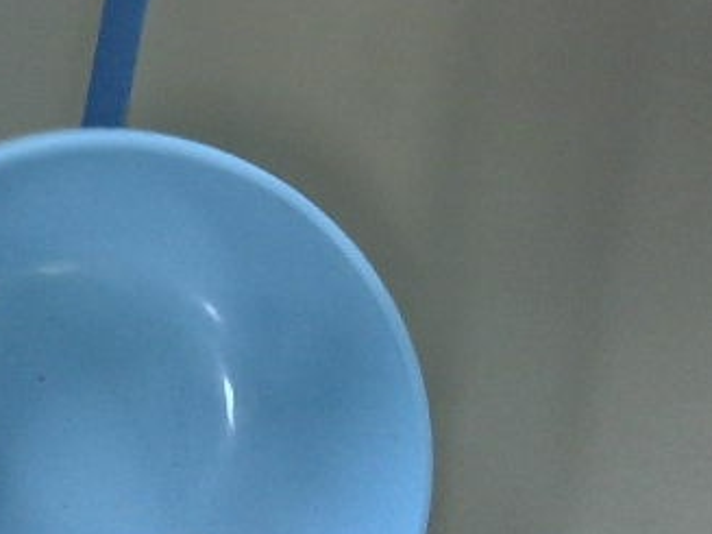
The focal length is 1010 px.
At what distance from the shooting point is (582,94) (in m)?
0.282

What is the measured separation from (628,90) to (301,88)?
92 millimetres

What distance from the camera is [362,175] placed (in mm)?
264

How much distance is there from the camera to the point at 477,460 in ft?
0.921

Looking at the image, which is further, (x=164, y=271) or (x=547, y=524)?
(x=547, y=524)

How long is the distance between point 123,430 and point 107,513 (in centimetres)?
2.1

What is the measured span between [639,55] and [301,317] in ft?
0.398

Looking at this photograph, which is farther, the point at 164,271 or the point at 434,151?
the point at 434,151

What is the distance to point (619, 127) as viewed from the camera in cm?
28.6

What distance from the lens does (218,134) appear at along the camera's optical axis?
251 millimetres

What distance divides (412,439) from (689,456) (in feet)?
0.333

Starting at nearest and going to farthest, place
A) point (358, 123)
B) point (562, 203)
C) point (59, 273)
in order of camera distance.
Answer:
point (59, 273) → point (358, 123) → point (562, 203)

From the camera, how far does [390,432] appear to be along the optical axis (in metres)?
0.243

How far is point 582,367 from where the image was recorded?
0.947 feet

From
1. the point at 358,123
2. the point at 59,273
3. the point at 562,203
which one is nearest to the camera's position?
the point at 59,273

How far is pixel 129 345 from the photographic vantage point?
0.244 meters

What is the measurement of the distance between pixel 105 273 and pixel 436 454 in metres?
0.102

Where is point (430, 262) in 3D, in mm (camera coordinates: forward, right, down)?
(272, 19, -1)

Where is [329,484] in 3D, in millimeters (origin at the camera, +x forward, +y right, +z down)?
(248, -7, 53)

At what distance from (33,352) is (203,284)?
4.4 centimetres

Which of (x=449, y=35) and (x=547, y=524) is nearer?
(x=449, y=35)

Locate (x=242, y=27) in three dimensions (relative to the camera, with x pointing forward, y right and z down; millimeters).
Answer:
(250, -28, -60)

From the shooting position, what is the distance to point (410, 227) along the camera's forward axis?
0.269 meters
